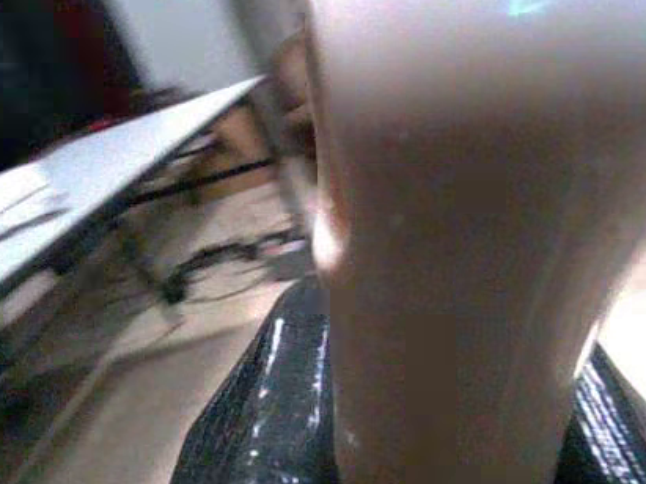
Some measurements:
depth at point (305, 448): 5.7 centimetres
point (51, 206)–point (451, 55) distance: 102.5 centimetres
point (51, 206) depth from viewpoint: 98.0 centimetres
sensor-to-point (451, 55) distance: 4.5 centimetres
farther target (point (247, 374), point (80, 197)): point (80, 197)
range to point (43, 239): 86.8 centimetres
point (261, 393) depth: 6.3 centimetres
